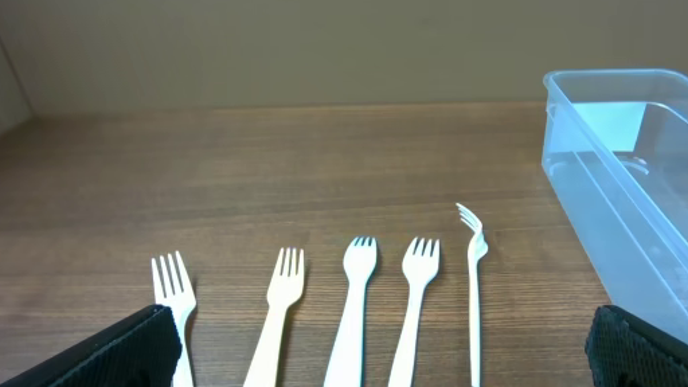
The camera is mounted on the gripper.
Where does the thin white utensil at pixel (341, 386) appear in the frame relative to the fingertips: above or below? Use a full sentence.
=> The thin white utensil at pixel (341, 386) appears below the fingertips in the frame.
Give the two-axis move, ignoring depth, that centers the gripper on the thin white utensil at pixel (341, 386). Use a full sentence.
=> In the plane at right angles to the fingers, the tool must move to align with the thin white utensil at pixel (341, 386) by 2.6 cm to the left and 15.7 cm down.
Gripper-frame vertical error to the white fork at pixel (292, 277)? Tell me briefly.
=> Go 15.0 cm down.
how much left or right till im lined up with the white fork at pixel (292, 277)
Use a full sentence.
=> The left-right offset of the white fork at pixel (292, 277) with respect to the end effector is 7.3 cm to the left.
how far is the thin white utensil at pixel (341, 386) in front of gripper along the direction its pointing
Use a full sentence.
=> The approach-axis offset between the TCP and the thin white utensil at pixel (341, 386) is 10.6 cm.
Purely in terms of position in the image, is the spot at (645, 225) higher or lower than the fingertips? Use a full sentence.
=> The spot at (645, 225) is higher in the image.
